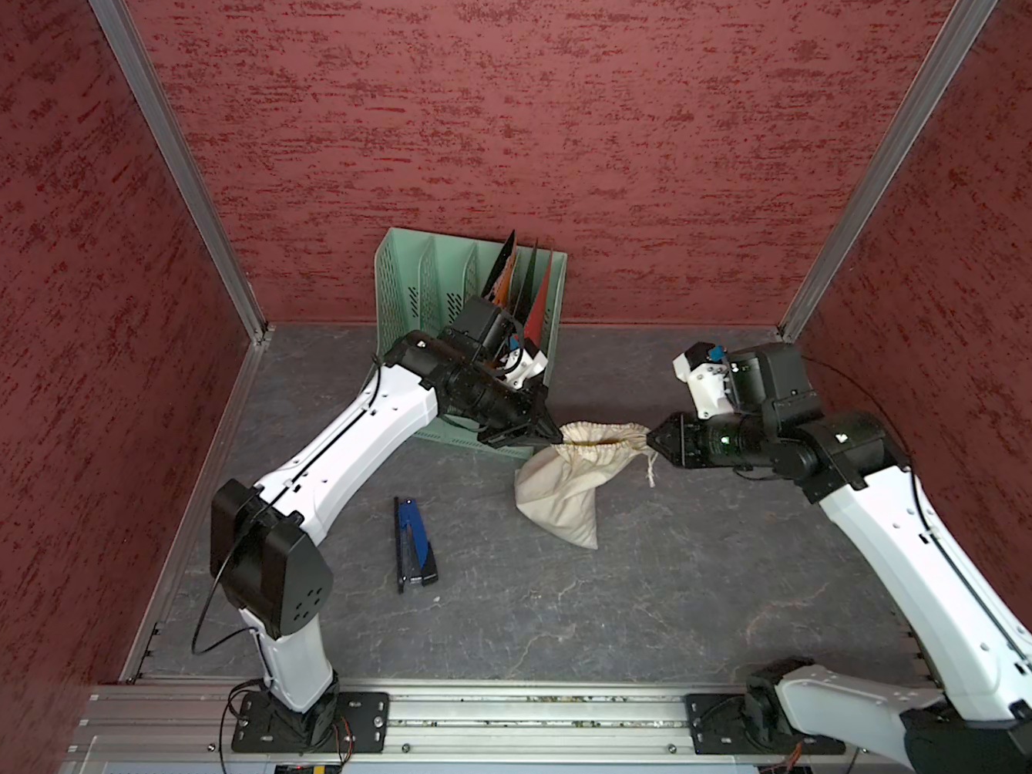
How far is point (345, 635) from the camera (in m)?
0.833
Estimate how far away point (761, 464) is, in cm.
58.1
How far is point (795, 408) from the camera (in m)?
0.536
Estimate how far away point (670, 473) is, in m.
1.010
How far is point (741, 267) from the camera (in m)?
1.152
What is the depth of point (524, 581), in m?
0.881
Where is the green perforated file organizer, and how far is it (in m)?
(408, 287), 1.107 m
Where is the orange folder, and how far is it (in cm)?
(502, 290), 85.0 cm
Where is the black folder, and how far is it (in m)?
(486, 294), 0.849 m
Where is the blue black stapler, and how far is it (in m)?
(415, 557), 0.883 m
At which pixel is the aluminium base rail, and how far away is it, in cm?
(581, 724), 76.8 cm
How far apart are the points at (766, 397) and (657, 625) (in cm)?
46.1
